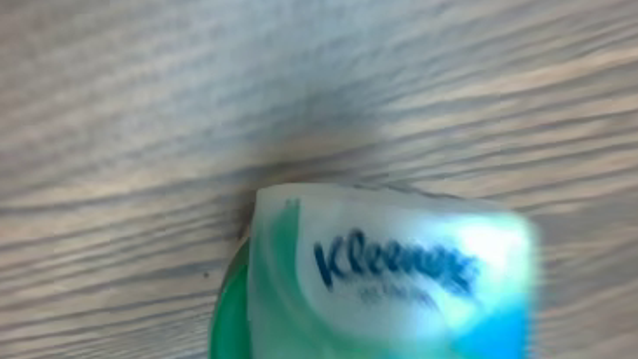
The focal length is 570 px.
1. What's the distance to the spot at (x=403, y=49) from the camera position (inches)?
about 8 in
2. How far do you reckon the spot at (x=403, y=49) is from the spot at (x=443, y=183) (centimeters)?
about 5 cm
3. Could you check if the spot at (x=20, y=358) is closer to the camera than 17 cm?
no
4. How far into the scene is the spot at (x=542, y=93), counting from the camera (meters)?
about 0.21 m
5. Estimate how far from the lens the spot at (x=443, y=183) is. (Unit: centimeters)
about 21 cm
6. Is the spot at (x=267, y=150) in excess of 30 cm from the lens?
no
